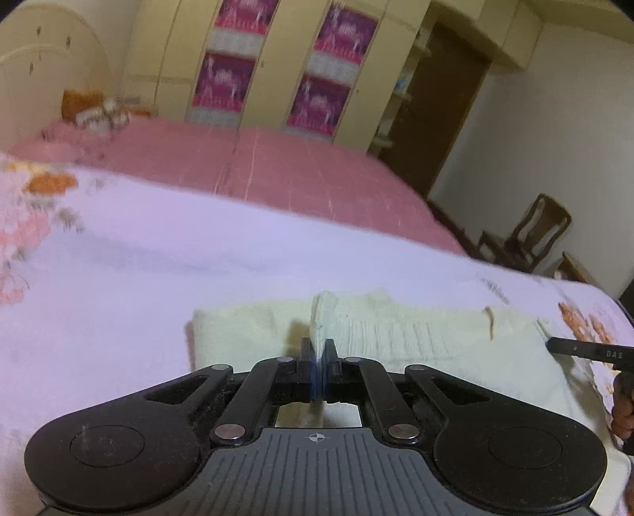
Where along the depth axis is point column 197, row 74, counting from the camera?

168cm

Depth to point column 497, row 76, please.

231cm

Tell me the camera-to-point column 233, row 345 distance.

16cm

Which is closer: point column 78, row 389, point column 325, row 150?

Point column 78, row 389

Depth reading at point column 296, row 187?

108cm

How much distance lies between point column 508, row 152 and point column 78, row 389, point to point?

331cm

